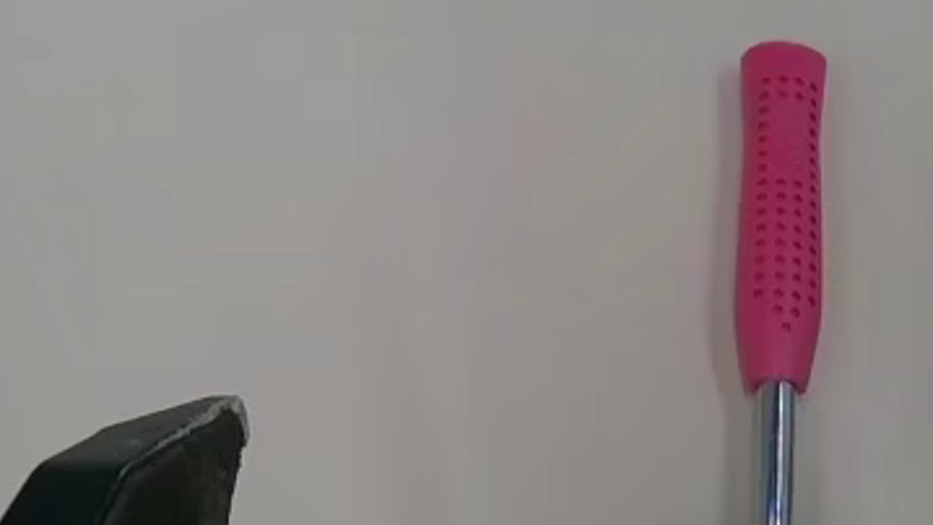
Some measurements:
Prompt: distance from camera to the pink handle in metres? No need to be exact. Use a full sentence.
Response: From the lens, the pink handle is about 0.28 m away.

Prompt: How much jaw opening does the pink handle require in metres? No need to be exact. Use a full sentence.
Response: The physical width of the pink handle comes out to 0.02 m.

